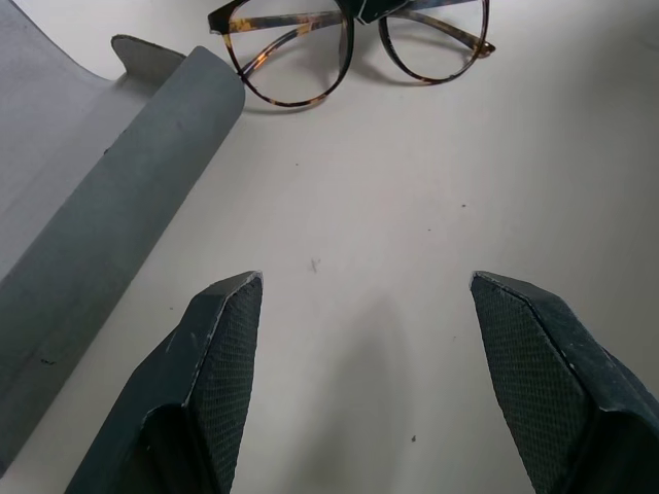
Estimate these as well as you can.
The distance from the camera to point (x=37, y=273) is 11.5 cm.
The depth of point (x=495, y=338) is 9.1 cm.
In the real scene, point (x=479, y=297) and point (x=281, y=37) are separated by 16.5 cm, point to point.
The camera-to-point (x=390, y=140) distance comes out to 17.1 cm.
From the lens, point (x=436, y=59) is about 19.1 cm away.
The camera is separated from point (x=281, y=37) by 20.1 cm.
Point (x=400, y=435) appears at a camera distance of 11.9 cm.
